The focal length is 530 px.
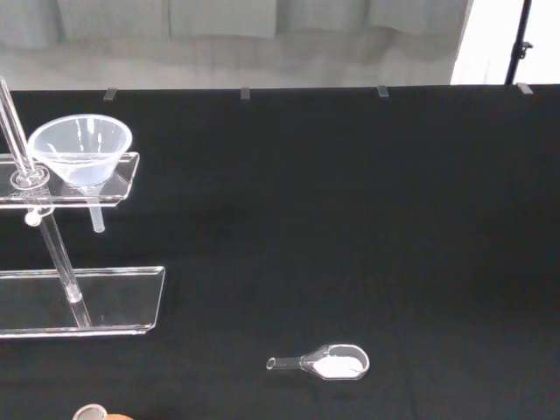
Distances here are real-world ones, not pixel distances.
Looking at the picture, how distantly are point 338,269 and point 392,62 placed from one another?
2.204 feet

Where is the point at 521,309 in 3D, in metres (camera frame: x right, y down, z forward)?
(0.281, 0.117, 0.637)

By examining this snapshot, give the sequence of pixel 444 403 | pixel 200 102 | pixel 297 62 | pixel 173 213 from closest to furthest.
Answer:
pixel 444 403 → pixel 173 213 → pixel 200 102 → pixel 297 62

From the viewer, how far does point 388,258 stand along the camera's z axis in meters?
0.697

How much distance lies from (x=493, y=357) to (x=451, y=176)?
333 millimetres

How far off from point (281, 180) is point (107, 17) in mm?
563

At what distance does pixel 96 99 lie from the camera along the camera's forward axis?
1.006 metres

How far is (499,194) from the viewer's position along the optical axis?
80.3cm

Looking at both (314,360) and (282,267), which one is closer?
(314,360)

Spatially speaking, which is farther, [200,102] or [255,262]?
[200,102]

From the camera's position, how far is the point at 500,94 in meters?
1.044

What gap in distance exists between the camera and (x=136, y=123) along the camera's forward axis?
0.940m

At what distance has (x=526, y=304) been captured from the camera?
64.3 cm

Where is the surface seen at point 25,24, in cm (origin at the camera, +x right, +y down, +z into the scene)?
(-52.0, -37.7, 109.2)

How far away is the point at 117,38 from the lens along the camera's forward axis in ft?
3.659

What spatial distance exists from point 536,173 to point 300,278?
1.444 feet

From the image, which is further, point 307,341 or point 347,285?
point 347,285

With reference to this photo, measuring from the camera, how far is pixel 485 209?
778mm

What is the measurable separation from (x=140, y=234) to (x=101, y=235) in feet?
0.166

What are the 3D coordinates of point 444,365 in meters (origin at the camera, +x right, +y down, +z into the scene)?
(0.173, 0.166, 0.576)

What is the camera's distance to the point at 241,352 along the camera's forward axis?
584 millimetres

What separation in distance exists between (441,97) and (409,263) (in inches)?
18.46

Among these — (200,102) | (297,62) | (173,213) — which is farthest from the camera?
(297,62)
